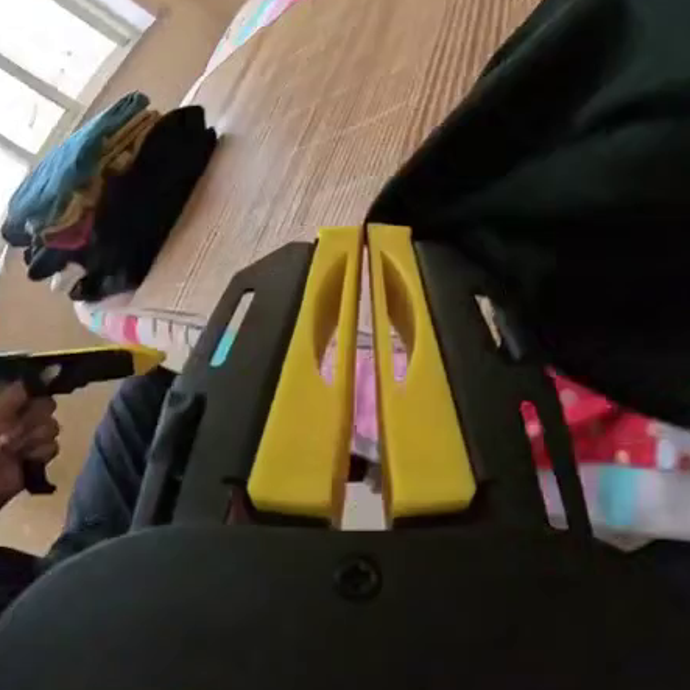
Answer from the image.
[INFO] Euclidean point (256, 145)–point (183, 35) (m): 1.80
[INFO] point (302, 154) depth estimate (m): 0.53
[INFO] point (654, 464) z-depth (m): 0.17
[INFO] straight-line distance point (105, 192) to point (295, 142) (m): 0.48
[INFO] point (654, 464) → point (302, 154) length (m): 0.52
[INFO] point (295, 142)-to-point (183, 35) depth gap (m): 1.21
